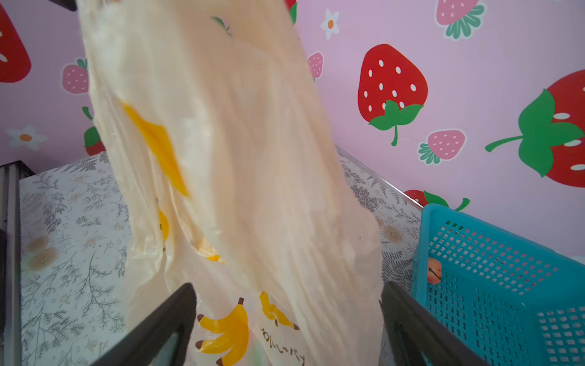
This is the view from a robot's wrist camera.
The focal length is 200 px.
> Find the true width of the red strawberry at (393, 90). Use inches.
6.7 inches
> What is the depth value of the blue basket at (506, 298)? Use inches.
14.8 inches
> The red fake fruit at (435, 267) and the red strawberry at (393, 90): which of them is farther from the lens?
the red strawberry
